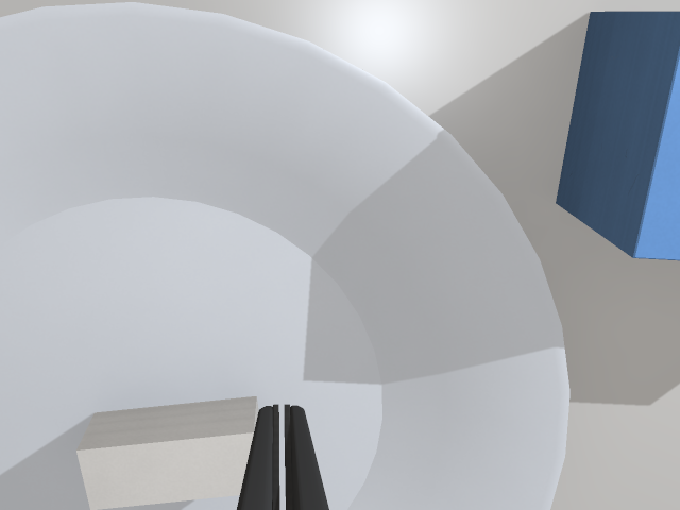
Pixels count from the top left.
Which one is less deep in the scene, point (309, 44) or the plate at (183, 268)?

Point (309, 44), I think.

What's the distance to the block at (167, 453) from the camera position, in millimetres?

Close to 203 mm.

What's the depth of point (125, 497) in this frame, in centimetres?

I'd estimate 20.7 cm.

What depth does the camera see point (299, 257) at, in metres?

Somewhere near 0.209 m.

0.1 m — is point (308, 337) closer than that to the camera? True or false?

false

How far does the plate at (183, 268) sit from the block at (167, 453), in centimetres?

About 5.3 cm apart.

